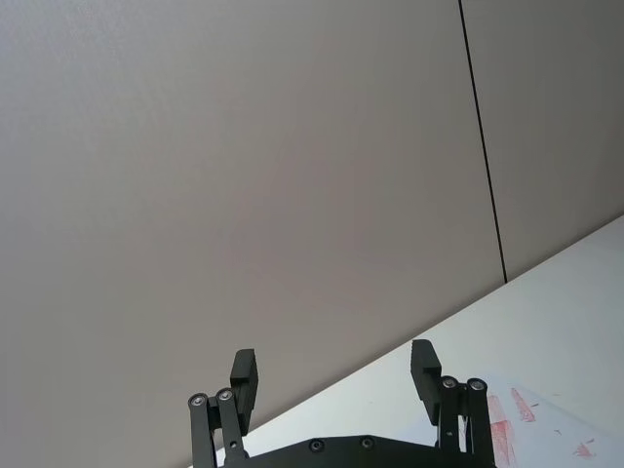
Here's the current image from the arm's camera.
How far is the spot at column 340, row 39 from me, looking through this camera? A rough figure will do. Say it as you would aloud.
Forty centimetres.
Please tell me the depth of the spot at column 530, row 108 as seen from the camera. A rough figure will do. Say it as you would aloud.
Fifty-one centimetres.
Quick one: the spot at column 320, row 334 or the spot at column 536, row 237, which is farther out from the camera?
The spot at column 536, row 237.
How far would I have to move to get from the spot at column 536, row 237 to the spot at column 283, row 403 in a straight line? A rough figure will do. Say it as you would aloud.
Forty-three centimetres.
